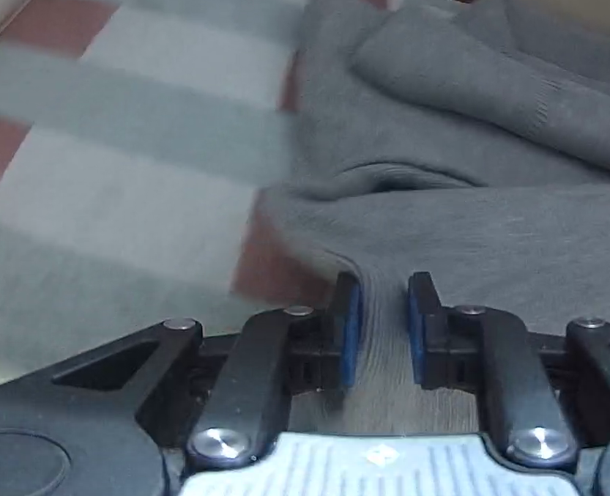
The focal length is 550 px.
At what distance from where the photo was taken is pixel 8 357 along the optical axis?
197mm

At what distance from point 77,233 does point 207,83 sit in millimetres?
137

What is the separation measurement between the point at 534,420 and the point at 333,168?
23.3 centimetres

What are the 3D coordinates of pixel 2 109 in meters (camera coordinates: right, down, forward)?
(-0.174, -0.071, 0.270)

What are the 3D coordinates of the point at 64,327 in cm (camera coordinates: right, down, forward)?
(-10.1, 3.5, 21.2)

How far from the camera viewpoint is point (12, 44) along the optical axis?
301mm

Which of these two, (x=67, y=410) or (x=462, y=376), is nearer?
(x=67, y=410)

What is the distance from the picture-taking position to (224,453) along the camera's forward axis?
67 millimetres

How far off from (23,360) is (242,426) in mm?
167

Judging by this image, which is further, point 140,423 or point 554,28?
point 554,28

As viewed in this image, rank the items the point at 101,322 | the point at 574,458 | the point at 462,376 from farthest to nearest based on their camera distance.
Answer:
the point at 101,322, the point at 462,376, the point at 574,458

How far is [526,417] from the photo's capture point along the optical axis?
0.068 m

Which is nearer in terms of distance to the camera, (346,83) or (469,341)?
(469,341)

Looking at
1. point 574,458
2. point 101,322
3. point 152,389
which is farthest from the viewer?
point 101,322

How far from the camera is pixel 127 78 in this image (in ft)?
1.022

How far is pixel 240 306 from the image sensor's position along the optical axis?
241 mm

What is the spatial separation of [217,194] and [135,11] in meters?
0.172

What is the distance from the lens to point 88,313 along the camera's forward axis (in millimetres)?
220

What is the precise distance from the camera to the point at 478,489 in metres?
0.058

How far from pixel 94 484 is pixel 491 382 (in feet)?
0.190

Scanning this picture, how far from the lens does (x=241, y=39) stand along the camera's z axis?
36.4 centimetres

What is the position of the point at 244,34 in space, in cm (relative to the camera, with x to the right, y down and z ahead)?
(-4.6, -14.9, 36.7)
